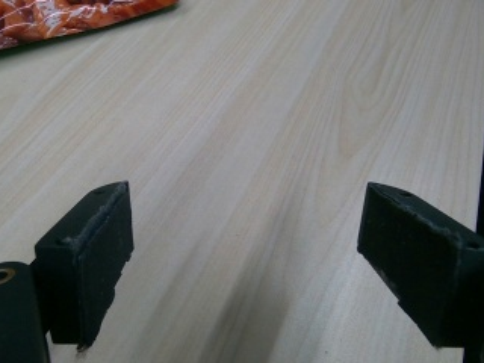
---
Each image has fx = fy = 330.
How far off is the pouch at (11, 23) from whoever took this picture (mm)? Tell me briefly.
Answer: Looks like 175mm.
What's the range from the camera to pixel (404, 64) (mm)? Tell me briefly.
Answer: Estimated at 220mm.
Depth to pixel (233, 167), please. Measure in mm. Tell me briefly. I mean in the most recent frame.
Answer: Somewhere near 161mm.
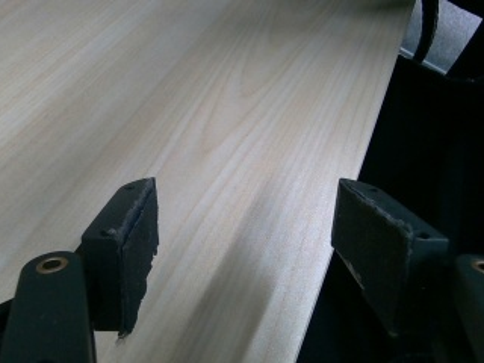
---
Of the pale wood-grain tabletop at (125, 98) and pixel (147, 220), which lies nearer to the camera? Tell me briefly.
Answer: Should be pixel (147, 220).
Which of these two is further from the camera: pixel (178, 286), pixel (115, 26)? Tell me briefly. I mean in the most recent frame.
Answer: Pixel (115, 26) is further away.
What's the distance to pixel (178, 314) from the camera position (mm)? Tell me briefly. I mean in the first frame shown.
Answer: 125mm, roughly.
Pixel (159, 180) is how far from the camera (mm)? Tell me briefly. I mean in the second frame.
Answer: Its depth is about 136mm.
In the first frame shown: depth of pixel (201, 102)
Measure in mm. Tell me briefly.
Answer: That's 179mm.
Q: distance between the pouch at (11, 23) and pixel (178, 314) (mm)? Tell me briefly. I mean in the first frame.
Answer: Straight line: 183mm.
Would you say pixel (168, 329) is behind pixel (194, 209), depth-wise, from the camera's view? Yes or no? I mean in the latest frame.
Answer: No
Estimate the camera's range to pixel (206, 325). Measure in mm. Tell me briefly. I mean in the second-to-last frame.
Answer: Its depth is about 124mm.
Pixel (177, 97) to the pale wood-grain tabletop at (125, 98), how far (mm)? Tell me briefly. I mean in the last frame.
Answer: About 25mm, straight-line.
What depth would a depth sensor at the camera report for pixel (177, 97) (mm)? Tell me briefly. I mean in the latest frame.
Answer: Close to 157mm.
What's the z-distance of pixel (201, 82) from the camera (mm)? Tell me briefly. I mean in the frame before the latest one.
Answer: The depth is 186mm.
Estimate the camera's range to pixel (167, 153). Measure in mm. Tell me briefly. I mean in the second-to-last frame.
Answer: Around 159mm.
